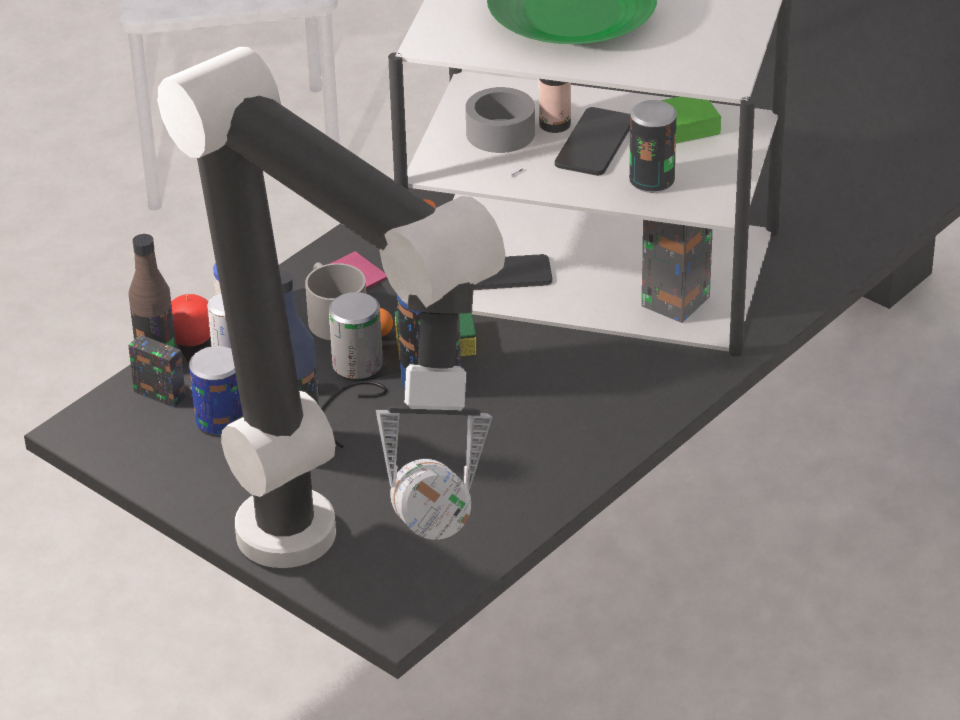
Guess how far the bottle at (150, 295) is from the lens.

3.99 meters

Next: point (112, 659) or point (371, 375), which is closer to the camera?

point (371, 375)

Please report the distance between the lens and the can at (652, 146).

3.97 meters

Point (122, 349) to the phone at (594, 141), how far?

1.62 meters

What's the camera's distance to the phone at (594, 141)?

4.12 meters

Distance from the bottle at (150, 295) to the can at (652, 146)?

0.75 meters

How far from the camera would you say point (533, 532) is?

3.81 meters

